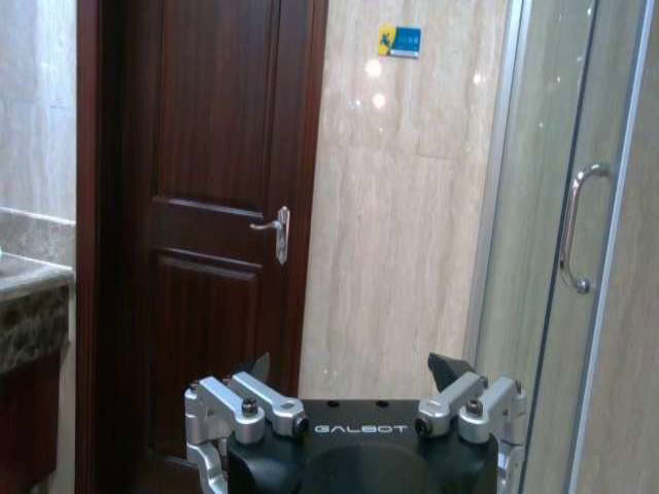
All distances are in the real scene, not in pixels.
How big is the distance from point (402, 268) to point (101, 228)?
3.403 ft

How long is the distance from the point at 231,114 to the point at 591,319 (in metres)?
1.081

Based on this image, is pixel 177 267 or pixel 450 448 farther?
pixel 177 267

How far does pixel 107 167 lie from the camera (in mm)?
1160

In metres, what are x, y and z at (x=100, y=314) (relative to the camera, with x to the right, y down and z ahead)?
(-0.843, 0.169, 1.205)

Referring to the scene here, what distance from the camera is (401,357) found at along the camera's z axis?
106.6 cm

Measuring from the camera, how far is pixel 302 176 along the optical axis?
1024 millimetres

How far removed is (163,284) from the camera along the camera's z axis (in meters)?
1.256

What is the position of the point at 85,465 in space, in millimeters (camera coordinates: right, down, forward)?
(-931, 604, 1252)

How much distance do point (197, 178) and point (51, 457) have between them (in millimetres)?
979

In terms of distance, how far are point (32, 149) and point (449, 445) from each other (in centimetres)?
153.5

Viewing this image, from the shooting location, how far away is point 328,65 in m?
1.004

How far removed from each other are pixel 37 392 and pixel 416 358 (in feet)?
4.298

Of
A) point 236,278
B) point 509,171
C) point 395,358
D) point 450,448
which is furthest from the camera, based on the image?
point 236,278

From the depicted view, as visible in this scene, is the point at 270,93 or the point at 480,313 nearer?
the point at 480,313

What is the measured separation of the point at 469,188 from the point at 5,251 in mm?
1587

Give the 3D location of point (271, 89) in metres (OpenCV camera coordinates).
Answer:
(-0.207, -0.412, 1.124)

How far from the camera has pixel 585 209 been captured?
1.843 feet

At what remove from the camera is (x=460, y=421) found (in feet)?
0.423

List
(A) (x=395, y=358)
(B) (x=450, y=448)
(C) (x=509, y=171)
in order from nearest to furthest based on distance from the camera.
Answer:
(B) (x=450, y=448), (C) (x=509, y=171), (A) (x=395, y=358)

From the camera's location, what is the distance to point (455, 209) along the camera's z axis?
99.4 centimetres

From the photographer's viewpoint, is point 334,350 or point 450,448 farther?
point 334,350

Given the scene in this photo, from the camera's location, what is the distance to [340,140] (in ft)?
3.342
